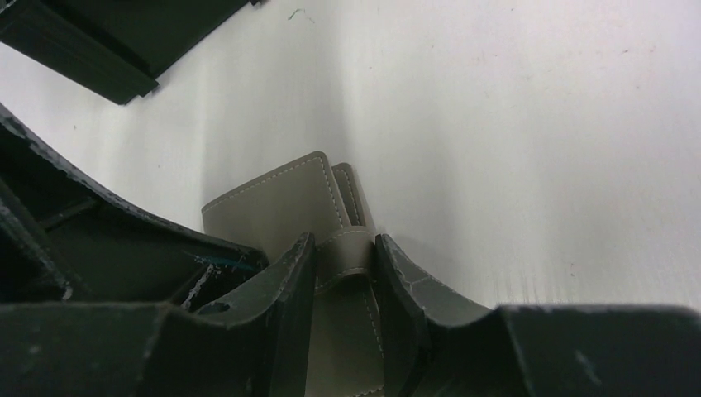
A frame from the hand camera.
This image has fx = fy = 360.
What's the range from the camera to pixel column 47, row 24?
roughly 16.1 cm
hey which is further back, pixel column 370, row 158 or pixel column 37, row 159
pixel column 370, row 158
Where along the depth axis is pixel column 574, row 96, counting from the camera?
roughly 15.0 cm
What distance separates pixel column 588, row 202 from pixel column 574, row 96?
roughly 4.6 cm
What's the camera's distance to pixel column 411, row 118?
roughly 16.8 cm
distance camera pixel column 588, row 202
roughly 13.9 cm
Find the distance between pixel column 88, row 31 and the camera.
roughly 17.4 cm
